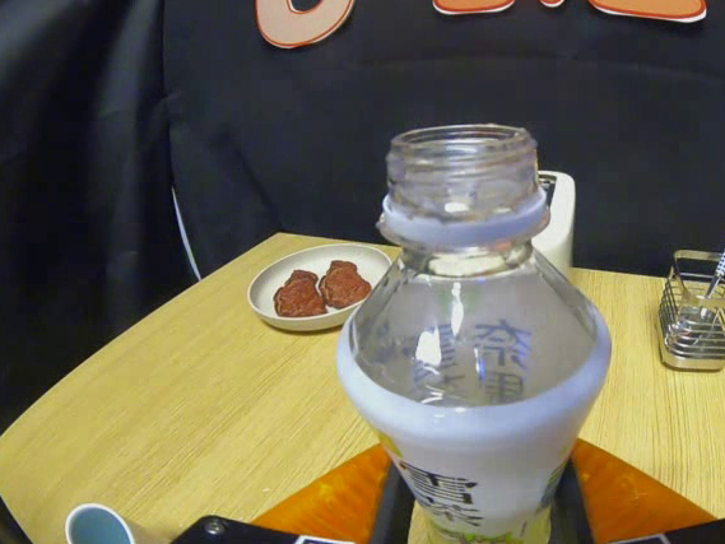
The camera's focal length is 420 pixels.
Prompt: I need to know: is the bottle seen at (473, 356) over 160 mm from the camera? (Y/N)
Response: N

Prompt: Camera-to-spot at pixel (418, 312) range?
Response: 82 mm

Prompt: Find the distance between the spot at pixel (589, 292) and the bottle seen at (473, 356).
Response: 450 mm

